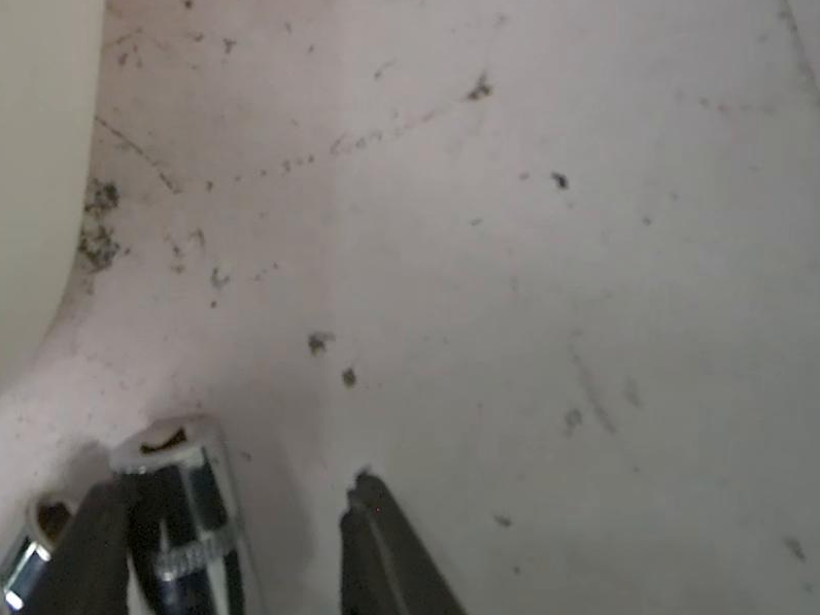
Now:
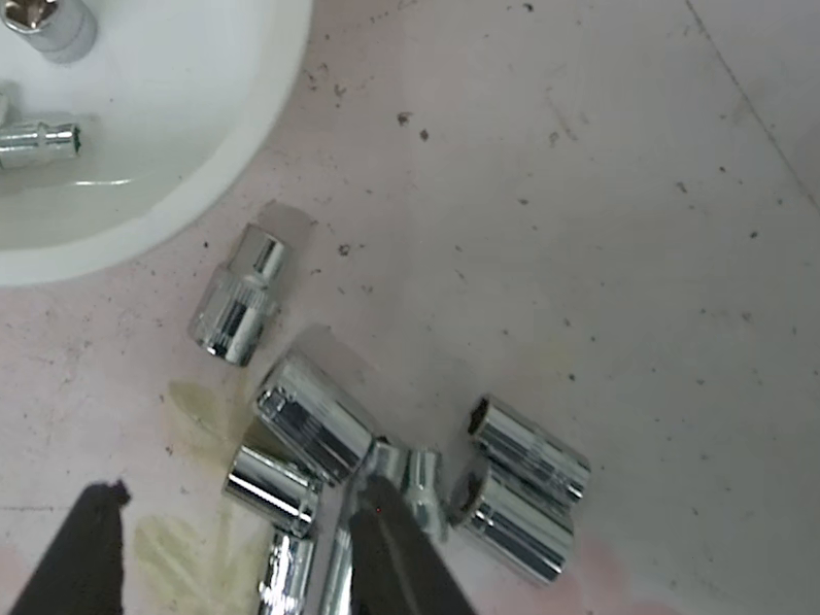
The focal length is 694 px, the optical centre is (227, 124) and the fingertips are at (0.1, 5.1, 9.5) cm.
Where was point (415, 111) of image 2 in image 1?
[339, 334]
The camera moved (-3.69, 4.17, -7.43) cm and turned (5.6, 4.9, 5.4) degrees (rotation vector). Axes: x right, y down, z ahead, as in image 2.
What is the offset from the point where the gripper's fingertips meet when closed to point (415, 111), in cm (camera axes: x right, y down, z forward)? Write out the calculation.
In image 1: (339, 334)
Lens distortion: small
Corrected for the turn = (339, 334) rotated by (-5.6, -4.9, -5.4) degrees = (304, 398)
Parallax in y = 398 - 111 = 287 px
Pixels from centre = 398 - 124 = 274 px
Depth = (focal length · move down - pixels from centre · move ahead) / parallax = (694 · 4.17 - 274 · (-7.43)) / 287 = (2893.98 - (-2035.82)) / 287 = 4929.8 / 287 = 17.2 cm
Right of the camera = (x - centre x) · depth / focal length = (415 - 227) · 17.2 / 694 = 4.7 cm
Down from the camera = (y - centre y) · depth / focal length = (111 - 124) · 17.2 / 694 = -0.3 cm
Offset = (right, down, depth) - fingertips = (4.7, -0.3, 17.2) - (0.1, 5.1, 9.5) = (4.6, -5.4, 7.7) cm
Would closing now pinch that exact spot? no
